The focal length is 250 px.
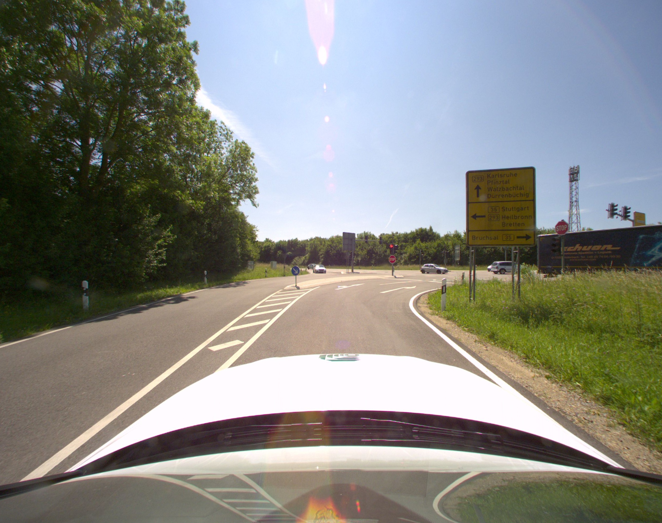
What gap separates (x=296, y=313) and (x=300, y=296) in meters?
3.93

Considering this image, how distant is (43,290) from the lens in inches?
366

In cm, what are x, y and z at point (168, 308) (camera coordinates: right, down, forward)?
(-577, 167, 857)

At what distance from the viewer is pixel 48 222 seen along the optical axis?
932 centimetres

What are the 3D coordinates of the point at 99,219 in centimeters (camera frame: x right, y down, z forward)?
(-1072, -183, 1125)

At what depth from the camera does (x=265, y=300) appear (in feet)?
32.4

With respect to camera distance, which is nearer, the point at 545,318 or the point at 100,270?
the point at 545,318

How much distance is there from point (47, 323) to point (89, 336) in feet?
8.15

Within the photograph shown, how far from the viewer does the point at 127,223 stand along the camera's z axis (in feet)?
45.3

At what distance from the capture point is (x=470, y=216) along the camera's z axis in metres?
8.18

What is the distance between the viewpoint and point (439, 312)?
291 inches

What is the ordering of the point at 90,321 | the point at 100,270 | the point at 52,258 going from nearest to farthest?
the point at 90,321 < the point at 52,258 < the point at 100,270

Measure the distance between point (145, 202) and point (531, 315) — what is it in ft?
66.5

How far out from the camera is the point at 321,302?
30.0 ft

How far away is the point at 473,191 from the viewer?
822cm

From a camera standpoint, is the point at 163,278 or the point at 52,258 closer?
the point at 52,258

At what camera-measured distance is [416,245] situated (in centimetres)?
6978

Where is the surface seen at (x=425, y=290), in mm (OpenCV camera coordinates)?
(4768, 1608, 13107)

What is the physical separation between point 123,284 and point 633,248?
31.7 m

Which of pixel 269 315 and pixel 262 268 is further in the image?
pixel 262 268

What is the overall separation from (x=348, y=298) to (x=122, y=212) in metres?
13.6

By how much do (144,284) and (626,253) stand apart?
3160 centimetres

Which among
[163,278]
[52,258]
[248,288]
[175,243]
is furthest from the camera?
[175,243]
